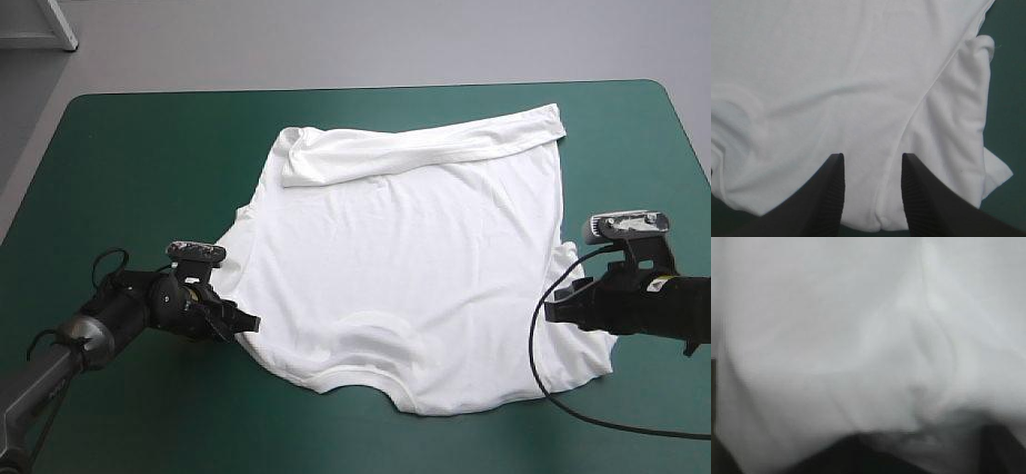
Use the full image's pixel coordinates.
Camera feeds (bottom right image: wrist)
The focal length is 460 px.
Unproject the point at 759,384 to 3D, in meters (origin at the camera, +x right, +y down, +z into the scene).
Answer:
(-0.025, 0.007, 0.110)

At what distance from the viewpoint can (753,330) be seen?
0.365 ft

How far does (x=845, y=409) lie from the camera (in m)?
0.111

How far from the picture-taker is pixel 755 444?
0.379 feet

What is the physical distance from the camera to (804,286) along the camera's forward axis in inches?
4.39

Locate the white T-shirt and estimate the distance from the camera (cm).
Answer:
[856,324], 11.3 cm

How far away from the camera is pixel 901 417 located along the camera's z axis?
113 millimetres

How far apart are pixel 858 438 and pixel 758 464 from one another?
0.081ft

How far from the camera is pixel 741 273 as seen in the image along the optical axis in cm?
11.2

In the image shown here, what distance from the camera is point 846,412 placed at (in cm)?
11.1

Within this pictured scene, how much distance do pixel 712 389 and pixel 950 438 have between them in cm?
6.0

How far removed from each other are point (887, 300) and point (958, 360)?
2.3 cm

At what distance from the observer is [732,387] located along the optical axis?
0.375 feet

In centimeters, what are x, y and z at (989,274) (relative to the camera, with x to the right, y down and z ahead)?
(3.0, -2.0, 11.3)

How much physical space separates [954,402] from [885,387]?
17 millimetres
